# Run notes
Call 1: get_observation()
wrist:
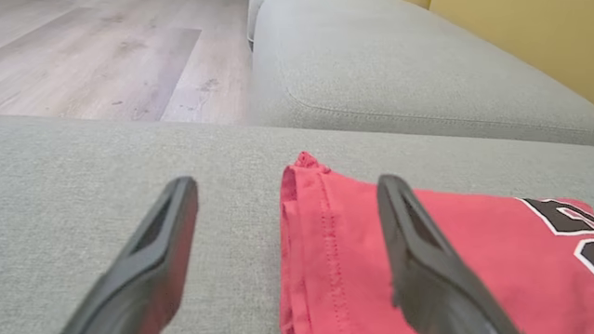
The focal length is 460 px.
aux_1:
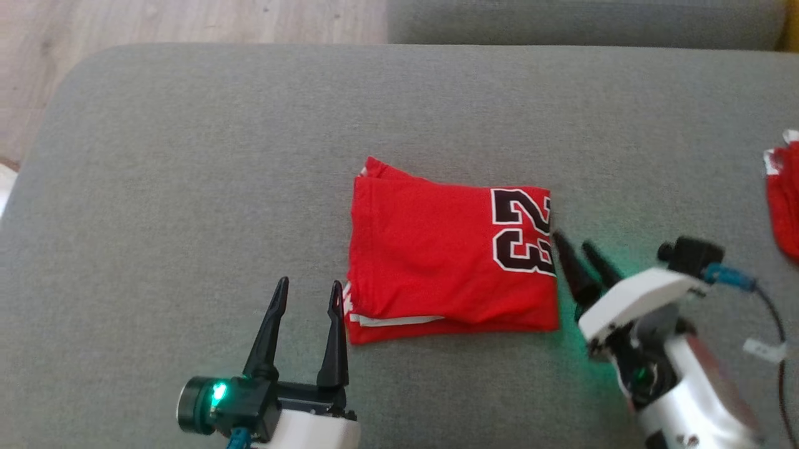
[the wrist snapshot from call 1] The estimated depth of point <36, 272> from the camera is 0.23 meters.
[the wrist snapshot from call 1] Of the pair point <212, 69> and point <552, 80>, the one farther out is point <212, 69>.
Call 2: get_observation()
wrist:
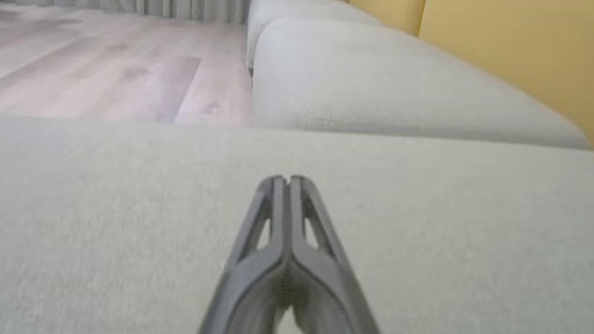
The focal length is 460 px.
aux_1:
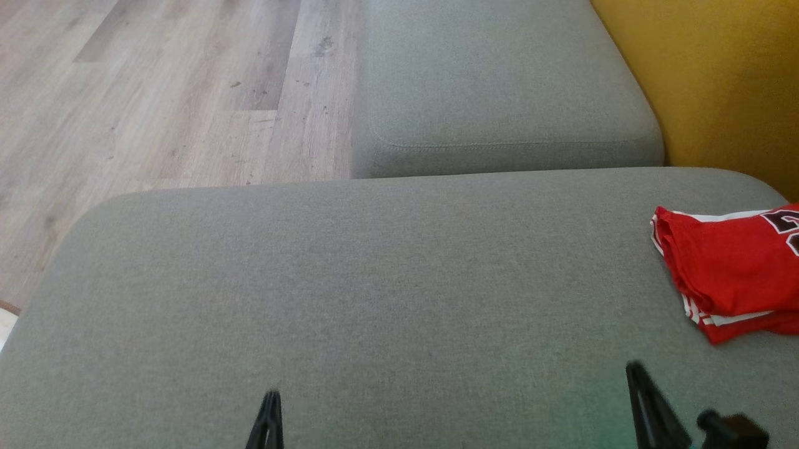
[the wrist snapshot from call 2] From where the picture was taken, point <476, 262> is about 0.30 meters away.
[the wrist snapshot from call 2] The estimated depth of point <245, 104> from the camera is 1.77 meters.
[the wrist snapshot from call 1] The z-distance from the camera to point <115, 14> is 2.38 meters.
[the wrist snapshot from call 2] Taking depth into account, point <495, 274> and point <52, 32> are 2.89 meters apart.
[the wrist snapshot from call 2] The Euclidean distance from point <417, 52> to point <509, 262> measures 0.93 meters.
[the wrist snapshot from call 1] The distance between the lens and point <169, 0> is 2.86 meters.
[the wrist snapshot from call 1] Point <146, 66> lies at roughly 1.69 meters from the camera.
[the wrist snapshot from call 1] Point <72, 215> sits 0.27 meters from the camera.
